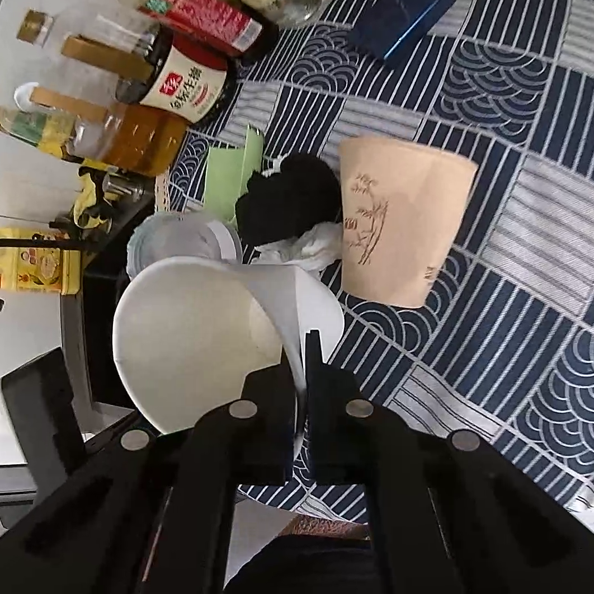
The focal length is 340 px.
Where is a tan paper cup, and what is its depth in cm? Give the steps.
Pixel: (397, 229)
Opposite edges: (373, 302), (411, 142)
Apparent size = sqrt((411 - 373)^2 + (302 - 142)^2) = 164 px
True size ≈ 8.6 cm
Distance = focal length * true size / apparent size = 340 * 8.6 / 164 = 17.8 cm
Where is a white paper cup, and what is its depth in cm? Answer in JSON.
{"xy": [196, 328], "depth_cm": 14.0}
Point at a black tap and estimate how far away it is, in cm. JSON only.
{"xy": [27, 243], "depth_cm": 54.6}
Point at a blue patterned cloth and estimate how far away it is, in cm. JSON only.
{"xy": [580, 233], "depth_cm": 14.4}
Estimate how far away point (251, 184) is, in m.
0.233
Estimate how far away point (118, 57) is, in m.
0.257
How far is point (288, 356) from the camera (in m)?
0.101
